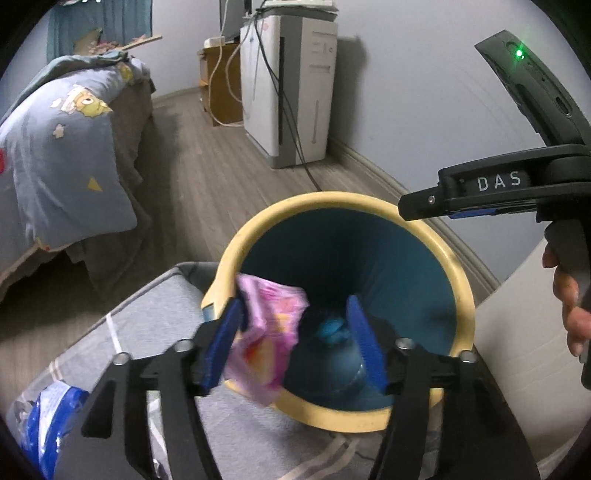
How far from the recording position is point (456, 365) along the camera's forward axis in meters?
0.06

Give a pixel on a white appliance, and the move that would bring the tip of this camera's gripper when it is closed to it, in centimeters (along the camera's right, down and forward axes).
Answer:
(296,92), offset (0.1, -52.5, 49.2)

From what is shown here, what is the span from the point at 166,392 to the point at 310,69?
2.647ft

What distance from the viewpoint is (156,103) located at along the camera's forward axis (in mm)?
1874

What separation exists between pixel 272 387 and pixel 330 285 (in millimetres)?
269

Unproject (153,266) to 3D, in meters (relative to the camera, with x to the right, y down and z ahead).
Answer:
(-0.368, 0.058, 0.503)

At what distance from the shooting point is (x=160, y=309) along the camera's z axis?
0.646ft

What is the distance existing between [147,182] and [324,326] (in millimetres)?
842

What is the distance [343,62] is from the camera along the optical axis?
2.011 feet

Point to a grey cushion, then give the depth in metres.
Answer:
(148, 332), 0.179 metres

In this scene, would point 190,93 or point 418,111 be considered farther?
point 190,93

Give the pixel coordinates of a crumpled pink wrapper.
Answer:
[266,332]

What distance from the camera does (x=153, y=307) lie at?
198 mm

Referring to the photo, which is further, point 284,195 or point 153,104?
point 153,104

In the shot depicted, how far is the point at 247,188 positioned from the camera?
730mm

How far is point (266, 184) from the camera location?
0.75 m

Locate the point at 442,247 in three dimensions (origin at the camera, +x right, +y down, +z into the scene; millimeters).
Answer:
(172, 4, 228)

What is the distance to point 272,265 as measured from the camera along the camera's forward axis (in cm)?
28.1

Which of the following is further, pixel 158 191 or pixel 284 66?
pixel 158 191

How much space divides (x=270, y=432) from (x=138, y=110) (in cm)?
138.8
